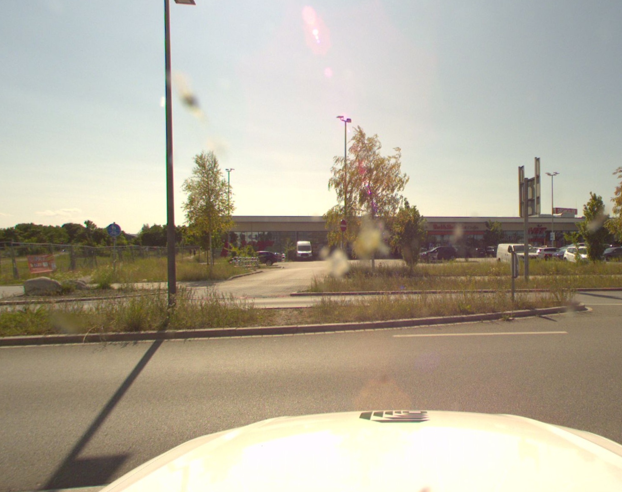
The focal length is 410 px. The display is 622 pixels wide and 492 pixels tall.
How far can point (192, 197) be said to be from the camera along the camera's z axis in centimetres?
2388

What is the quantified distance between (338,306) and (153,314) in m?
3.48

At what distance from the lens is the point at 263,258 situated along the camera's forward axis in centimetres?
4630

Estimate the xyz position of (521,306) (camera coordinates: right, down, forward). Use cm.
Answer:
(463, 131, 840)

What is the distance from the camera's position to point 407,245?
2709 cm

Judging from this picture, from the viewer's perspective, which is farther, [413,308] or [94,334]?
[413,308]

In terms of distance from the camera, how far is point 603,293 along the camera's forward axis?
12012 mm

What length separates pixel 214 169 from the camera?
77.1 ft

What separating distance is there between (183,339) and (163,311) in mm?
876

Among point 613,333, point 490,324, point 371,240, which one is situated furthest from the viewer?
point 371,240

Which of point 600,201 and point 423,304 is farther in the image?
point 600,201

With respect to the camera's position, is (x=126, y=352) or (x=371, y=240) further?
(x=371, y=240)

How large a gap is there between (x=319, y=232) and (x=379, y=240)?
46.9 m

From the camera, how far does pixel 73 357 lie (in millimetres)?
6641

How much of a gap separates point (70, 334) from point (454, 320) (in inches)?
264

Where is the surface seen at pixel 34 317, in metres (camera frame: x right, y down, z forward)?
(-4.91, 1.29, 8.62)

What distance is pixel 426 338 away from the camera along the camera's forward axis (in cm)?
652

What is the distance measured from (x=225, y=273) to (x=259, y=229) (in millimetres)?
43591

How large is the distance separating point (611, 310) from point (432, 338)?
511cm

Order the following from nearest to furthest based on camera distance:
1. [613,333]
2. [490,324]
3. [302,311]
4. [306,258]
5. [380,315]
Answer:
[613,333], [490,324], [380,315], [302,311], [306,258]

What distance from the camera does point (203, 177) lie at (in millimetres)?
23296

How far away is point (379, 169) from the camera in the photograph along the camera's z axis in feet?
71.8

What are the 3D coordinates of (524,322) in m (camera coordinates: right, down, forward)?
(4.13, 1.46, 7.36)
